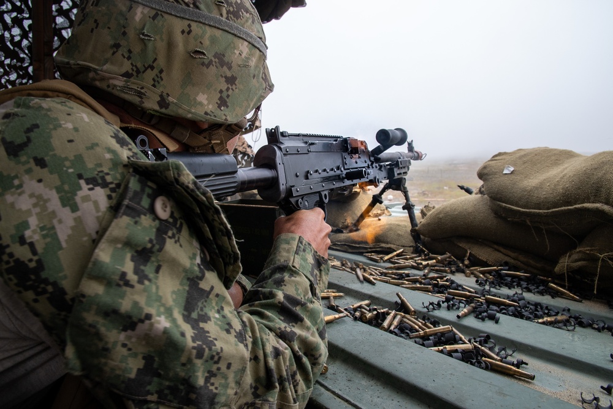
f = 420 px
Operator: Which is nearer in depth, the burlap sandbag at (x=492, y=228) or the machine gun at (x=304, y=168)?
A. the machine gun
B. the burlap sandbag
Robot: A. the machine gun
